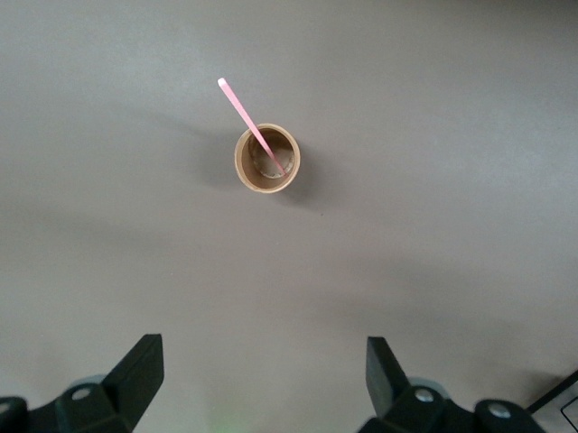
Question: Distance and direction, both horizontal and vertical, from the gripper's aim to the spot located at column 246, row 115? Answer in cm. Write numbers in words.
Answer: Four centimetres to the left and fourteen centimetres up.

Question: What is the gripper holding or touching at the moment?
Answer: Nothing, it's empty.

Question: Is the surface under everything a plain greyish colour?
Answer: Yes, the surface is a plain grey.

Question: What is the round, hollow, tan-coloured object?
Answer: A cup.

